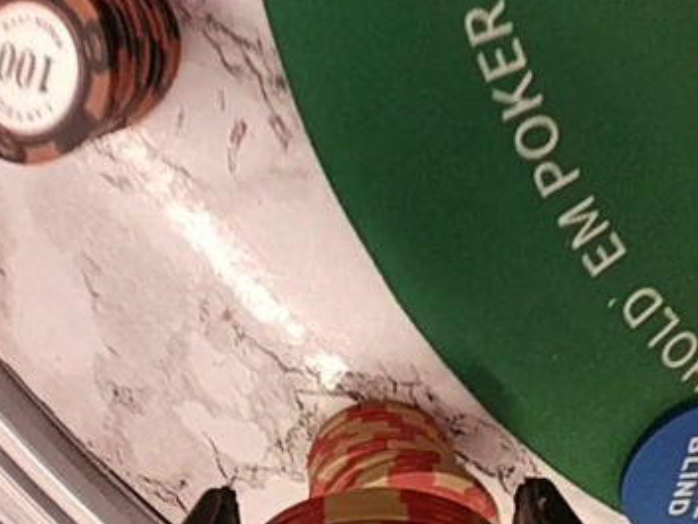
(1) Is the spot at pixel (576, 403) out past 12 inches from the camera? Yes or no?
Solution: no
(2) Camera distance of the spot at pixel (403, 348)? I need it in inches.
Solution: Looks like 6.9 inches.
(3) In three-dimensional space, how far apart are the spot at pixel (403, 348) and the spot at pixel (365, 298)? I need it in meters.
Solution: About 0.017 meters, straight-line.
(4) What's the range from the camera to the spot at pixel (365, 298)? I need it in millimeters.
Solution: Somewhere near 171 millimeters.
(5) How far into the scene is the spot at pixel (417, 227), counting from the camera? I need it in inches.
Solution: The spot at pixel (417, 227) sits about 6.4 inches away.
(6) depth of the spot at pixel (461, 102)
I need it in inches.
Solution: It's roughly 6.0 inches from the lens.
